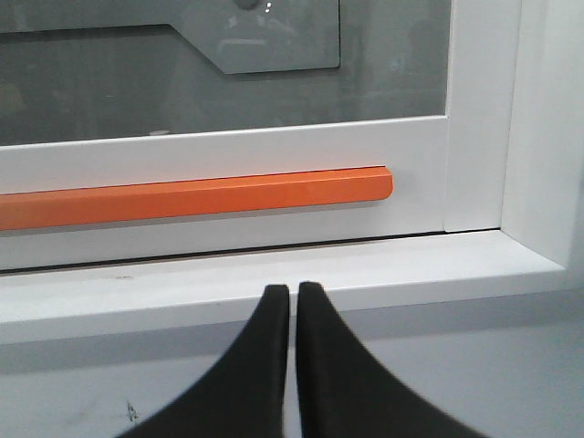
**Along the gripper's forward direction, how far do the fingertips have left to the white side post at [474, 109] in millimeters? Just the number.**
280

**How much more forward travel do the fingers need to be level with the orange bar at [197, 196] in millimeters? Just the number.**
232

**Check whether the end effector's approach axis comes within 40 millimetres of the orange bar at [197, 196]. Write 1 for yes and 0 for no.**
0

